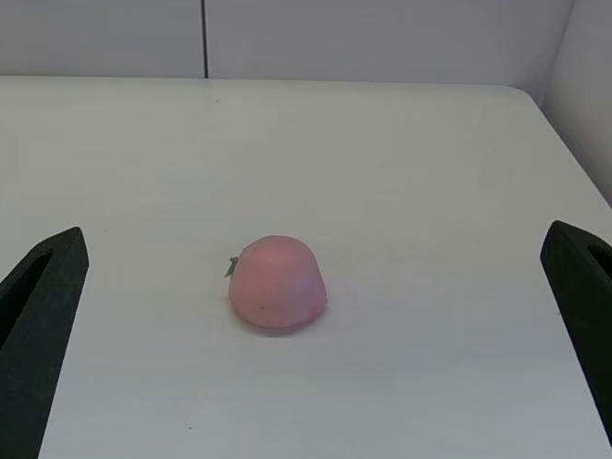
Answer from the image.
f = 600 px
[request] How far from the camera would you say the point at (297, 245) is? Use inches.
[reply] Roughly 14.5 in
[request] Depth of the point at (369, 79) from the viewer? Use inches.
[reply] Roughly 28.3 in
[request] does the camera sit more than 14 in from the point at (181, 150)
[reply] Yes
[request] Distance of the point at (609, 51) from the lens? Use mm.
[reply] Roughly 608 mm
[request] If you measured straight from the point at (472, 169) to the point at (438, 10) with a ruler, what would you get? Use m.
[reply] Roughly 0.218 m
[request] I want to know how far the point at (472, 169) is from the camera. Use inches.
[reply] Roughly 22.1 in
